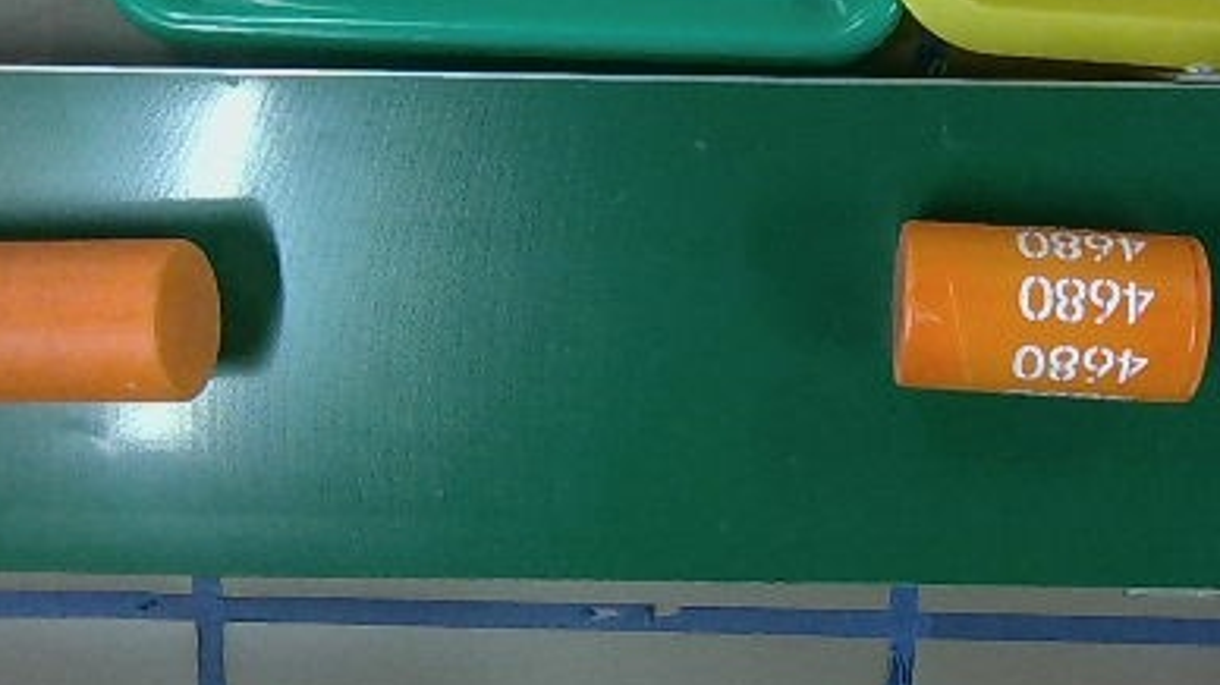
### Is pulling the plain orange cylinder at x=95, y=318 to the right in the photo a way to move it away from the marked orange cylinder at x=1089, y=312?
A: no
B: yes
A

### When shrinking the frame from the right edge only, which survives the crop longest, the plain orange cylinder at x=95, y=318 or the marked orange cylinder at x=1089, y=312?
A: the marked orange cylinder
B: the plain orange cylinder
B

